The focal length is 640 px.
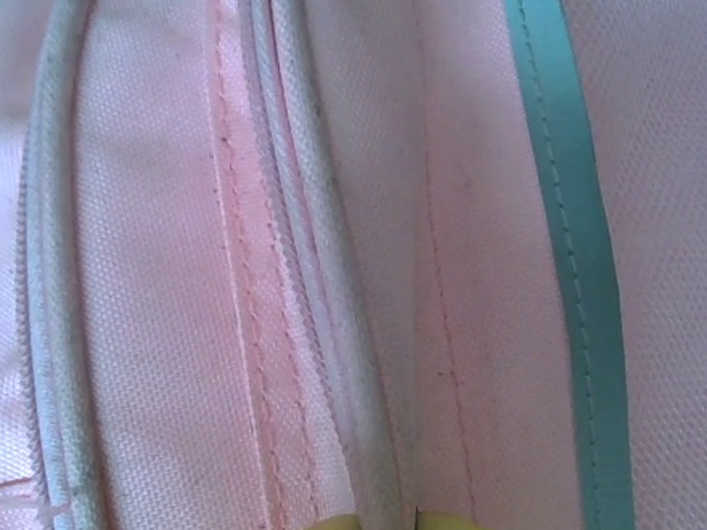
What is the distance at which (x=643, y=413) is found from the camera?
100mm

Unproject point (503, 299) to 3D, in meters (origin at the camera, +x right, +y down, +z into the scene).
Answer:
(0.026, 0.006, 0.107)

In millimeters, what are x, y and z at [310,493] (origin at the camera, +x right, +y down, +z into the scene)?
(-7, 37, 101)

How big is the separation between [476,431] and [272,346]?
0.123 ft

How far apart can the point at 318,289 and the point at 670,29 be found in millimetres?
82

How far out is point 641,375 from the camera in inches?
3.98

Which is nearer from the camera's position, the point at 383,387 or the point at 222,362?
the point at 383,387

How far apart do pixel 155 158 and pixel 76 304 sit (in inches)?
1.20

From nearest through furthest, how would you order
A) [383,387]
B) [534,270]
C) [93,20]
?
[383,387], [534,270], [93,20]

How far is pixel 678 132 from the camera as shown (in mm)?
111

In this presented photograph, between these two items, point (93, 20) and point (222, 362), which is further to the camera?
point (93, 20)

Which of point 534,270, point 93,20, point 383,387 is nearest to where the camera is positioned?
point 383,387

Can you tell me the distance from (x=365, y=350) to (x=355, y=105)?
3.9cm

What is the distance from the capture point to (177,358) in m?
0.110

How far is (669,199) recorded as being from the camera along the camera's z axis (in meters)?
0.108

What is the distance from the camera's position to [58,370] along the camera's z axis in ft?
0.360

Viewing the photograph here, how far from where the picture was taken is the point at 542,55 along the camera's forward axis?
113 mm

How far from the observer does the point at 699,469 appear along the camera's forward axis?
0.099m

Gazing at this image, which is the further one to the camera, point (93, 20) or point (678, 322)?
point (93, 20)

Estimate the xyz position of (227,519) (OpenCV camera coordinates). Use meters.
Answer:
(-0.021, 0.042, 0.102)

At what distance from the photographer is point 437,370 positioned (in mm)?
104

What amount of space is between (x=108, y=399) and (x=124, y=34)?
0.071m
